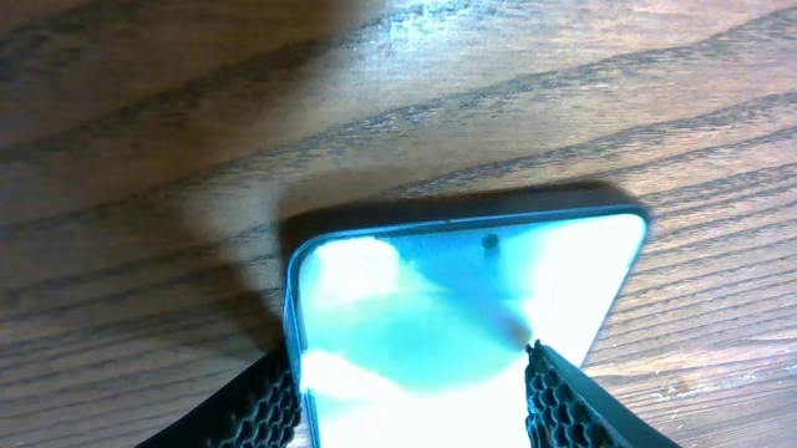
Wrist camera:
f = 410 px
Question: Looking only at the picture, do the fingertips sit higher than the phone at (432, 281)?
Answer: no

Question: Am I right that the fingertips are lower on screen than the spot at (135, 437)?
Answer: no

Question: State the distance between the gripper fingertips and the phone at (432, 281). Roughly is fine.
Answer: approx 3cm

